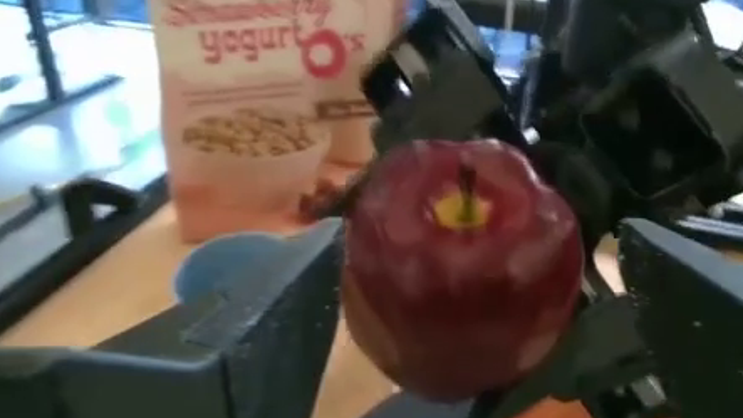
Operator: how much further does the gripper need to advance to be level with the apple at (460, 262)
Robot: About 1.0 cm.
